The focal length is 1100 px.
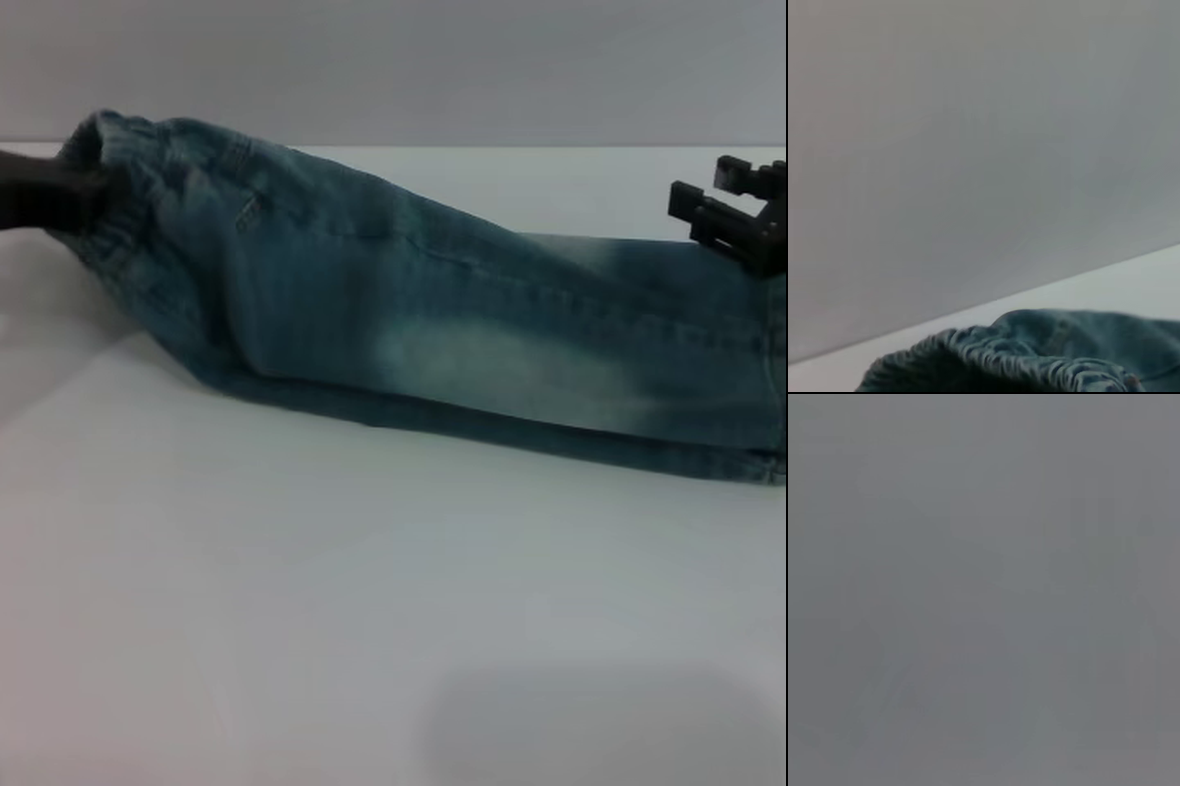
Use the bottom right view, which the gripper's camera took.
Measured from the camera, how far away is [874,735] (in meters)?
0.534

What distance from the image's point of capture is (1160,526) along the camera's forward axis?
1.341ft

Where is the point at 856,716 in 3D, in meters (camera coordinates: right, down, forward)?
(-0.062, 0.061, 0.538)

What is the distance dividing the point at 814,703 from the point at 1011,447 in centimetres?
18.9

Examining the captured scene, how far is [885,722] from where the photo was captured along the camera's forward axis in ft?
1.730

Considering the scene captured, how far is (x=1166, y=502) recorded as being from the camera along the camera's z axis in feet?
1.327

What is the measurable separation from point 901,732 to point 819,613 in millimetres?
68

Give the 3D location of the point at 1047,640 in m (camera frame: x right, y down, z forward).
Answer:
(0.026, 0.021, 0.456)

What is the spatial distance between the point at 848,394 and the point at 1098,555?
0.436 ft

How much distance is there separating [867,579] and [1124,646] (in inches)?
5.13

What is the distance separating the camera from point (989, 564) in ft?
1.509

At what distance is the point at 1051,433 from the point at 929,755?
0.175 metres

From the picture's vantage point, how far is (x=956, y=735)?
0.503m

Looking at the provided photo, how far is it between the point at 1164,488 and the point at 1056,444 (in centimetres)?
4.6

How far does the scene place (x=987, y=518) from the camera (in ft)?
1.485

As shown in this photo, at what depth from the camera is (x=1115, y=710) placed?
448 mm

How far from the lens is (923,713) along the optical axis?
0.511m

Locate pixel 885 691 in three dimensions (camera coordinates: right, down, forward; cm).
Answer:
(-4.6, 4.8, 52.0)
